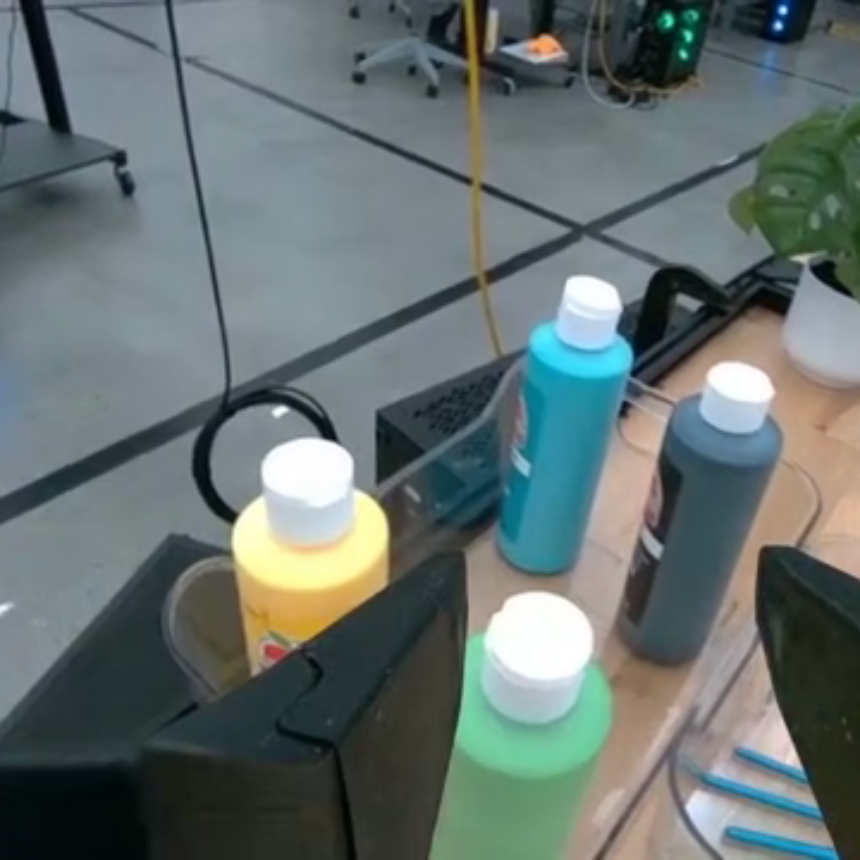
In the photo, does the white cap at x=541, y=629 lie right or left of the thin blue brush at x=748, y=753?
left

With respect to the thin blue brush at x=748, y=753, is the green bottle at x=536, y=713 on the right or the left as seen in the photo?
left

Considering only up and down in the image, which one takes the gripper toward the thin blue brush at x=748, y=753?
down

